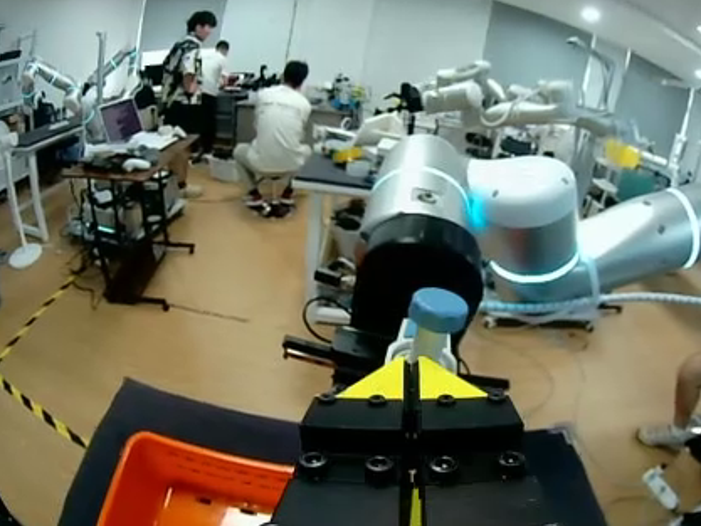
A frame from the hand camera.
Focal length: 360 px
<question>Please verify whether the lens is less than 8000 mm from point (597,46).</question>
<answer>yes</answer>
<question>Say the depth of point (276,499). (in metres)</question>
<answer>0.338 m</answer>
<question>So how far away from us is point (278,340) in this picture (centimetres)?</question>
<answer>166.8 cm</answer>
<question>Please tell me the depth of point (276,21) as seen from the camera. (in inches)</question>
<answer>159.0 in</answer>
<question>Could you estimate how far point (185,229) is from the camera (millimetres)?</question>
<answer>2449 mm</answer>
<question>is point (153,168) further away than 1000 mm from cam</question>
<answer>yes</answer>
